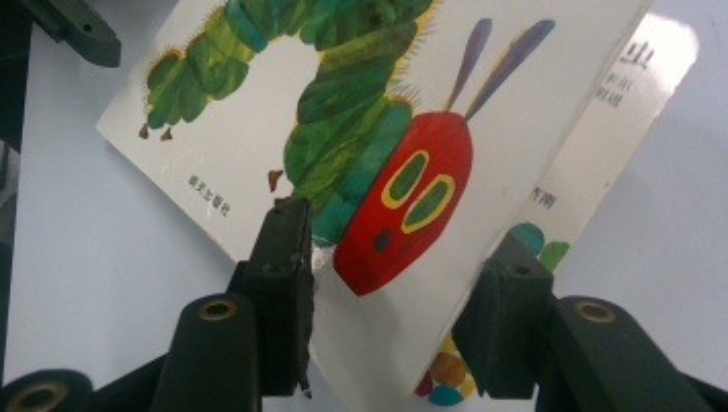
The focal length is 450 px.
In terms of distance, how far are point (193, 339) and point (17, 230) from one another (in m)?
0.17

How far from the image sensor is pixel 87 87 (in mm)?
222

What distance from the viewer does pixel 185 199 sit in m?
0.16

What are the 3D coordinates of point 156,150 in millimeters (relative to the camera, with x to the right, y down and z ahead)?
(-84, -22, 175)

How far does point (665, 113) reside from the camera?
0.17 m

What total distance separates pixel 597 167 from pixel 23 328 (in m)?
0.21

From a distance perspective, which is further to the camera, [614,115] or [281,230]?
[614,115]

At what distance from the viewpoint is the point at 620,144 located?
0.15 m

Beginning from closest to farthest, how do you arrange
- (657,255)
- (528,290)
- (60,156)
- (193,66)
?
(528,290) → (657,255) → (193,66) → (60,156)

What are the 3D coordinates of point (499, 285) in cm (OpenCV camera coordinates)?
(2.3, 1.4, 7.7)

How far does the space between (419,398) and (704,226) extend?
0.346 feet

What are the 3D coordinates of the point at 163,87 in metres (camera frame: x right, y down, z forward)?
(-0.085, -0.050, 0.183)

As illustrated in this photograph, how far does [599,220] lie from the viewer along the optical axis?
15.2 centimetres

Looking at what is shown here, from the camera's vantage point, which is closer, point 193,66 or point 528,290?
point 528,290

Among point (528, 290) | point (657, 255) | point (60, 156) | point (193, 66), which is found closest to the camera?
point (528, 290)

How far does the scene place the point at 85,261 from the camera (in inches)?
6.64

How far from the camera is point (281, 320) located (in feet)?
0.24

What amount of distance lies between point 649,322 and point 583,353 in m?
0.09

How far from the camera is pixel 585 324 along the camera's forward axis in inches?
2.72

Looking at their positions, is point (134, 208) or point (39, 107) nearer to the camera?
point (134, 208)

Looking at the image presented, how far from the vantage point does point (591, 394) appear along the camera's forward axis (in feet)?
0.20

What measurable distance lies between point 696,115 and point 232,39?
0.17 m
